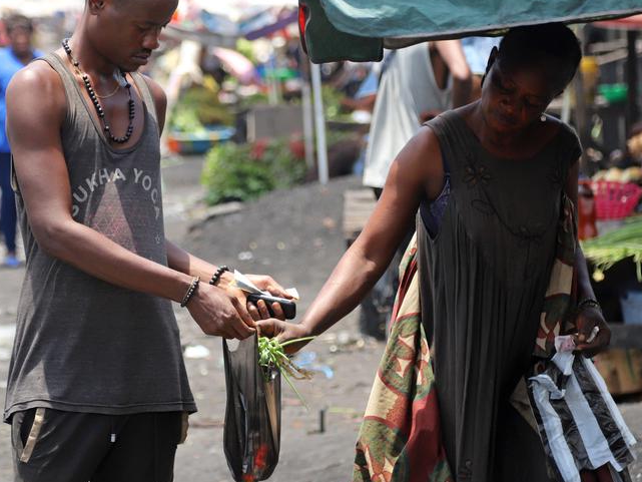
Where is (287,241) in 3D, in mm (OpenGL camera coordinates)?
(-327, 0, -13457)

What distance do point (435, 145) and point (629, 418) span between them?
3.05 m

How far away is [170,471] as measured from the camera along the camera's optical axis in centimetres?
377

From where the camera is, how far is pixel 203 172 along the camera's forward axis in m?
17.5

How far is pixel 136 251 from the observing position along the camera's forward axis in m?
3.57

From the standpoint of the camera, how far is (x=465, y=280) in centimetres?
390

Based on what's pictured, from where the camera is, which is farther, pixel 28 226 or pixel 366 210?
pixel 366 210

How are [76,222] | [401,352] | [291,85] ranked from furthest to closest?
[291,85]
[401,352]
[76,222]

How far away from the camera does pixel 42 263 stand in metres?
3.54

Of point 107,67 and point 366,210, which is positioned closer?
point 107,67

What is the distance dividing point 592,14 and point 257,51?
3094 centimetres

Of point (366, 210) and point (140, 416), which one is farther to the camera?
point (366, 210)

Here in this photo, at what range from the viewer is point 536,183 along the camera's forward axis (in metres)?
3.98

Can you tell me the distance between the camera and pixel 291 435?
24.5ft

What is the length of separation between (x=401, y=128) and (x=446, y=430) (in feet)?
15.0

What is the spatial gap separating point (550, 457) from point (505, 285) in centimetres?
53

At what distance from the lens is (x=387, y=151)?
8455 mm

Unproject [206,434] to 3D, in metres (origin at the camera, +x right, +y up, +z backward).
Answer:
(-0.65, -1.10, -7.74)

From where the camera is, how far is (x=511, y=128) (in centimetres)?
388

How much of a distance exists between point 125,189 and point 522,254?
1.17 meters

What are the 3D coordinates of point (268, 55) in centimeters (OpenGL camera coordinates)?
(-126, 447, -3290)

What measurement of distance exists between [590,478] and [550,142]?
3.34 ft

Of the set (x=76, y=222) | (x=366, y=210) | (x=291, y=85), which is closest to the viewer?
(x=76, y=222)
